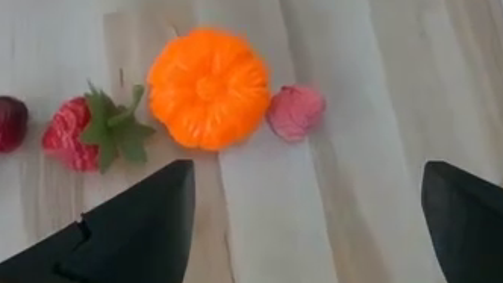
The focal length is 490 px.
A person facing toward the camera: which side of the orange pumpkin is the red strawberry seen at column 78, row 153 on for them, left or right? Answer: Right
Of the red strawberry seen at column 78, row 153 and the orange pumpkin, how many sit further left in the photo than the orange pumpkin: one or none? Answer: One
Which of the red strawberry seen at column 78, row 153 or the orange pumpkin sits with a smaller gap to the image's lower border? Answer: The red strawberry
